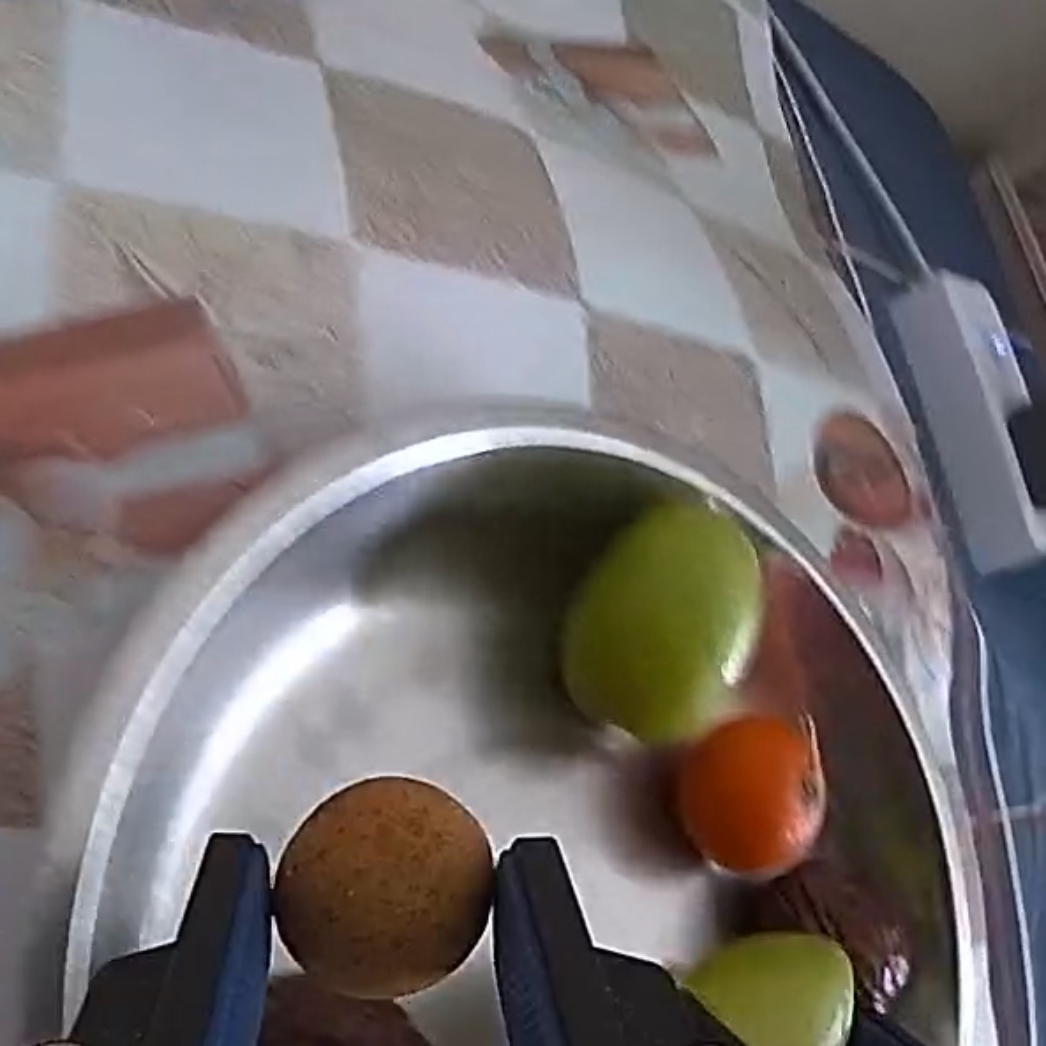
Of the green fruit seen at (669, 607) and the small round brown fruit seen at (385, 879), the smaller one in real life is the small round brown fruit.
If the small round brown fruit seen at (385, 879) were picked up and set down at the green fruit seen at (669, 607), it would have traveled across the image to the right.
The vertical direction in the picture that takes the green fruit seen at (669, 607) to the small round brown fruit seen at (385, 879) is down.
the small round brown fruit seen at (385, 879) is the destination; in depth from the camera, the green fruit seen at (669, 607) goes closer
